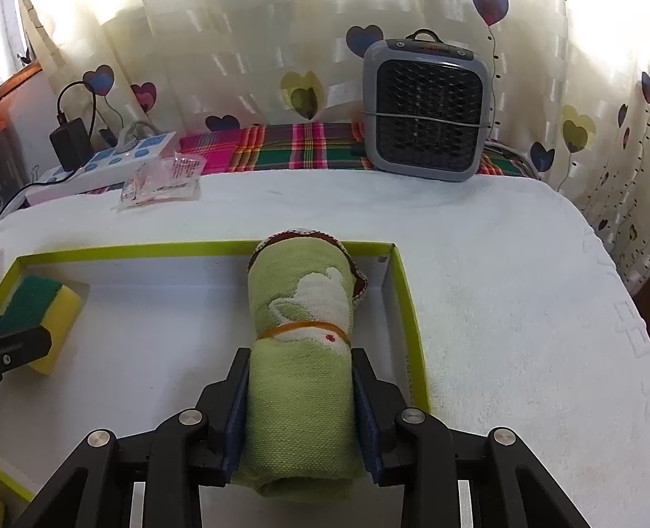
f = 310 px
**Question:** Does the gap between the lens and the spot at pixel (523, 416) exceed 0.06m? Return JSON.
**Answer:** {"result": true}

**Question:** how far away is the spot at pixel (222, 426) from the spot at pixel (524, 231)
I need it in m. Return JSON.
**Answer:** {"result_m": 0.256}

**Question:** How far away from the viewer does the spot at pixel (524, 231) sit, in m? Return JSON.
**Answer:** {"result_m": 0.222}

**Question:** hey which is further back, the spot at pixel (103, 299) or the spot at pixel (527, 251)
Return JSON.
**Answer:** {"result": "spot at pixel (527, 251)"}

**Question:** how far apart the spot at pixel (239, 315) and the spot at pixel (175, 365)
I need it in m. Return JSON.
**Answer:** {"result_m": 0.044}

